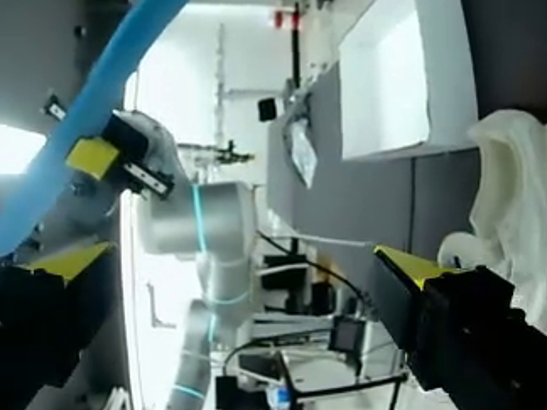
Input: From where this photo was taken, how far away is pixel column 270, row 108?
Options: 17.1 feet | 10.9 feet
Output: 10.9 feet
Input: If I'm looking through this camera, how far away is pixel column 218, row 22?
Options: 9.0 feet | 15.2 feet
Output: 15.2 feet
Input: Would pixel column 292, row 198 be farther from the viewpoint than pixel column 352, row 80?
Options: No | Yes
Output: Yes
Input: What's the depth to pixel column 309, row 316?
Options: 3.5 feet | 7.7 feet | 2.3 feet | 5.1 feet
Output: 7.7 feet
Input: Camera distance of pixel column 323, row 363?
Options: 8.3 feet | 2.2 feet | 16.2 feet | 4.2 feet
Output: 8.3 feet
